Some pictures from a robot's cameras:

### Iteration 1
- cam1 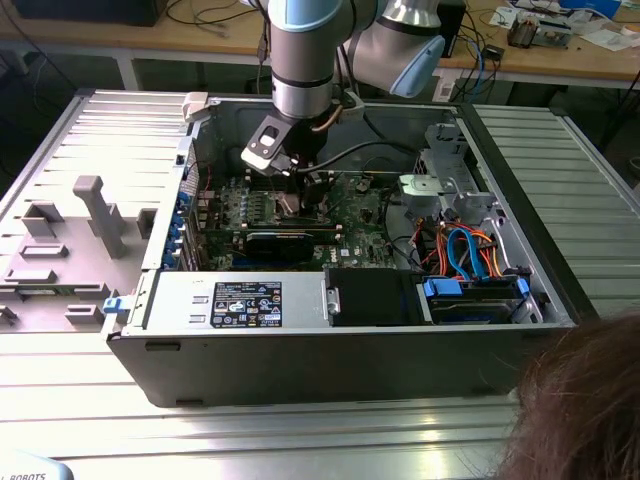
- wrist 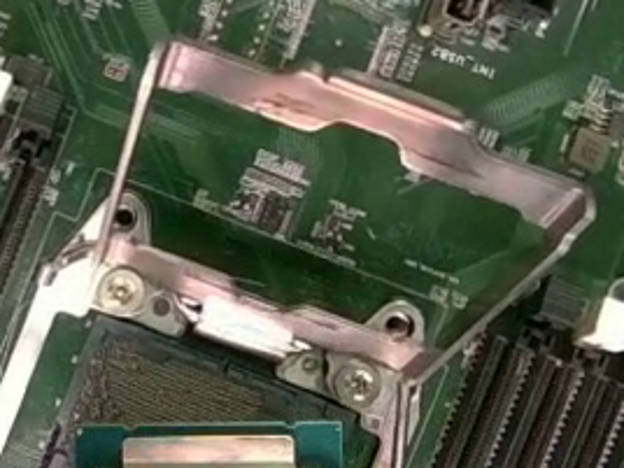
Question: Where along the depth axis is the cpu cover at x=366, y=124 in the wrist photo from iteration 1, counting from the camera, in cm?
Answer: roughly 17.9 cm


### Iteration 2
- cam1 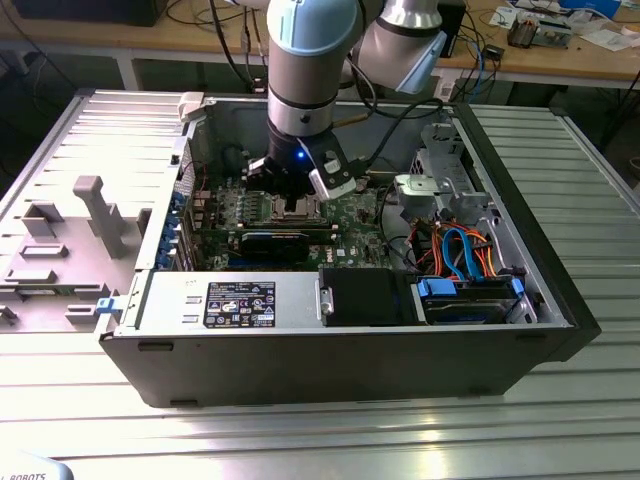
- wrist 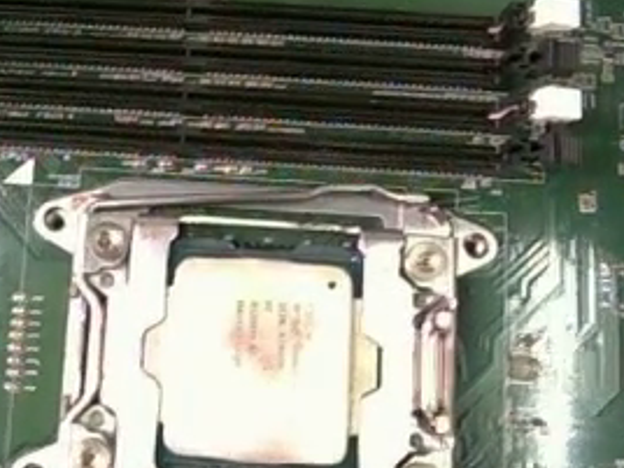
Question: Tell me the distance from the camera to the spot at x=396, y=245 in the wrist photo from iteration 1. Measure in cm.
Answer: roughly 18.0 cm

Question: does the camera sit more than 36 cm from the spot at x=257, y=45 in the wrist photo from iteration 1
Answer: no

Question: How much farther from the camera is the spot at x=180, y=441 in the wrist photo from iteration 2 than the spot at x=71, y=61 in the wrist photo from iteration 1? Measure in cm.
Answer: 2.5 cm

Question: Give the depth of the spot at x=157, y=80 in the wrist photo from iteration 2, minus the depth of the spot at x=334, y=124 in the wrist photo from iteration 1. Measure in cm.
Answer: 3.1 cm

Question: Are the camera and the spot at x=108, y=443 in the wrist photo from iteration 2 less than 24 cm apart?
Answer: yes

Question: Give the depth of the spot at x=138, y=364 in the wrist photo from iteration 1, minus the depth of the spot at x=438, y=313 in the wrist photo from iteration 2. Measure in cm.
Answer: -3.5 cm

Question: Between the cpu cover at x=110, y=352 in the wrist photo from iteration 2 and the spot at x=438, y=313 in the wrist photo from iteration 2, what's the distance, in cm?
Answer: roughly 7.1 cm

